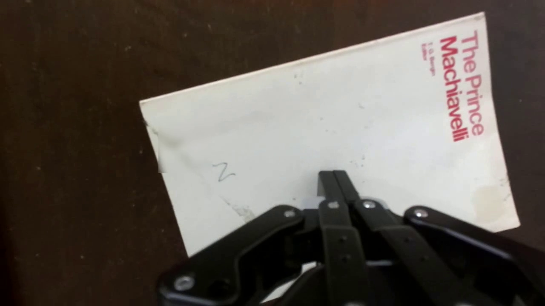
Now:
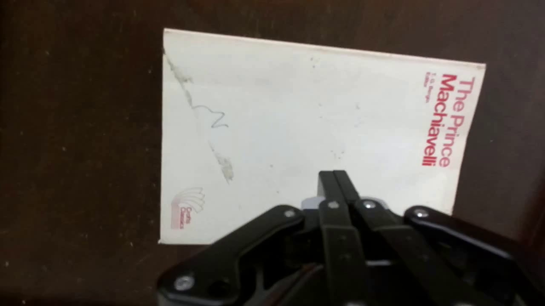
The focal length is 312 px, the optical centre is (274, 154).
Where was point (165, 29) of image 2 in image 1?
[140, 102]
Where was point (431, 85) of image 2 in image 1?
[431, 56]
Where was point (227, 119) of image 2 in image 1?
[231, 167]
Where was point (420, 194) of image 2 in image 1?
[464, 173]
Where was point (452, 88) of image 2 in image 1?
[455, 50]
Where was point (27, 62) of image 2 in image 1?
[23, 182]
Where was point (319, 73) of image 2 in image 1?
[308, 88]
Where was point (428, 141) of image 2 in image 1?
[451, 114]
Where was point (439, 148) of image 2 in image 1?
[466, 117]
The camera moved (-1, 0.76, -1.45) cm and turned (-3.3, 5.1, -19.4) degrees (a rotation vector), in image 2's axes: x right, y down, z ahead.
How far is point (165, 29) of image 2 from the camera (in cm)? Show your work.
Same point in image 1: (140, 102)
Lens distortion: small
With the camera's turn undone = (140, 102) rotated by (3.3, -5.1, 19.4) degrees = (134, 32)
Disparity in x = 134 − 165 = -31 px
Pixels from centre = 134 − 274 = -140 px
Depth = (focal length × move right − pixels from centre × move ahead) ÷ disparity = (312 × (-1) − (-140) × (-1.45)) ÷ (-31) = (-312 − 203) ÷ (-31) = -515 ÷ (-31) = 16.6 cm
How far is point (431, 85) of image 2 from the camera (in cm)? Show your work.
Same point in image 1: (431, 56)
Lens distortion: small
With the camera's turn undone = (431, 56) rotated by (3.3, -5.1, 19.4) degrees = (425, 93)
Disparity in y = 93 − 85 = 8 px, too small to triangulate
Depth by eye ≈ 19.5 cm
